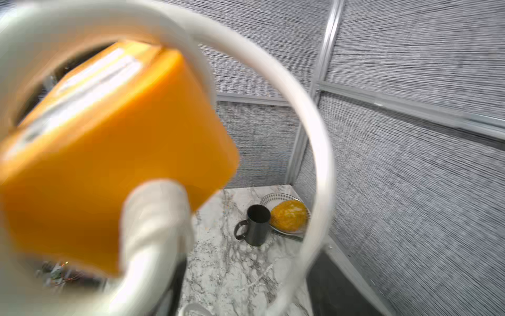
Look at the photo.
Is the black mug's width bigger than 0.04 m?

yep

